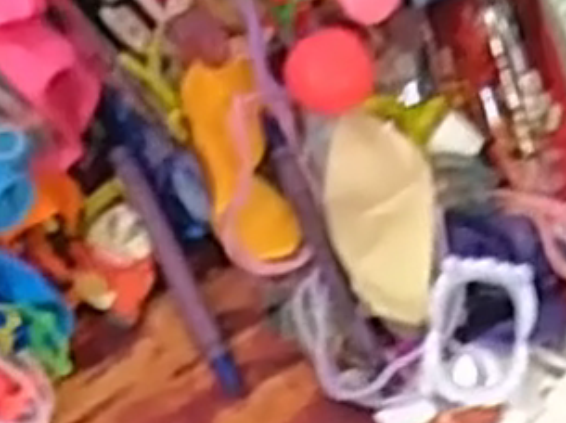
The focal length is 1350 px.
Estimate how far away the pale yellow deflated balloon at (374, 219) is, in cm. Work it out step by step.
Opposite edges: (381, 118), (381, 320)
True size ≈ 6.0 cm
Apparent size = 320 - 118 = 202 px
Depth = focal length · true size / apparent size = 1350 · 6.0 / 202 = 40.1 cm
